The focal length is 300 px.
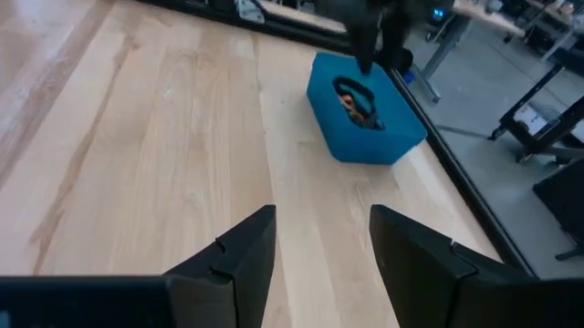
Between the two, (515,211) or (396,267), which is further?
(515,211)

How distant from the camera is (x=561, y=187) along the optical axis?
210.4 cm

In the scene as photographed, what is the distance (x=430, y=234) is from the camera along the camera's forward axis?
0.077 meters

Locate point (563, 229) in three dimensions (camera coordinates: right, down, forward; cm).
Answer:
(188.4, 44.3, 204.0)

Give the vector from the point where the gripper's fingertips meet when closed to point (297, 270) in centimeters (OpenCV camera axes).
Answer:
(-0.7, 8.0, 16.7)

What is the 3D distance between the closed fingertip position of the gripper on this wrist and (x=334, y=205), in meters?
0.242

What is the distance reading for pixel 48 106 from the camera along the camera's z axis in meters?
0.308

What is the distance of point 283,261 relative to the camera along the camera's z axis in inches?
10.92

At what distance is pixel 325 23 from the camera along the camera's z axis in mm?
714

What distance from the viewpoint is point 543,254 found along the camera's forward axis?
1.767 meters

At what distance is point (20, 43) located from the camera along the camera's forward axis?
35.7 cm

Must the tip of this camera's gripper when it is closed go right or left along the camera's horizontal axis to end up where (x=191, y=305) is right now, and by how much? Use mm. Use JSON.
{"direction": "left", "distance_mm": 25}

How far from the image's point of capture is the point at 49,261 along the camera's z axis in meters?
0.216

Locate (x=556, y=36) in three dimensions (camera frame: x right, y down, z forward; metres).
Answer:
(4.428, -2.180, 4.934)

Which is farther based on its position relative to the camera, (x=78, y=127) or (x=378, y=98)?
(x=378, y=98)

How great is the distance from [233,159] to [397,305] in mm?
281

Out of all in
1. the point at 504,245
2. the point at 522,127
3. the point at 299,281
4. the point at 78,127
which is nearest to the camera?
the point at 299,281

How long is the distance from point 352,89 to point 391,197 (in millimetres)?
189

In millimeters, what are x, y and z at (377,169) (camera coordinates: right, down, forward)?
(119, 5, 419)

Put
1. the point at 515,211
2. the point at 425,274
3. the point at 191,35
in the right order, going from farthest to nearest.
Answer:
the point at 515,211 → the point at 191,35 → the point at 425,274

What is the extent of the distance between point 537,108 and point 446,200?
2.704 m

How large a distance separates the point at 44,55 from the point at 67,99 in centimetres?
9.0

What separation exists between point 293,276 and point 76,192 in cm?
20.7

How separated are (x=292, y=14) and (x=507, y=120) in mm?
2657

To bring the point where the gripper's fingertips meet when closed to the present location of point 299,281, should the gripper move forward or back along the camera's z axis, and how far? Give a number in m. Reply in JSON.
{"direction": "forward", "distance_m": 0.160}

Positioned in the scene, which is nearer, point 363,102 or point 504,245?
point 504,245

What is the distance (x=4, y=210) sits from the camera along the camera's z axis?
229 millimetres
